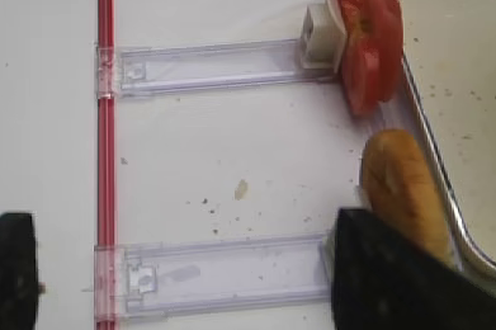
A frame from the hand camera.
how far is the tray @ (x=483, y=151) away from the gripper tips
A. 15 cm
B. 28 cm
B. 28 cm
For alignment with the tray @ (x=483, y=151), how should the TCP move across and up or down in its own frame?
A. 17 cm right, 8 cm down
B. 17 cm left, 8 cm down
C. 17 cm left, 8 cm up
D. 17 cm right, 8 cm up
A. 17 cm right, 8 cm down
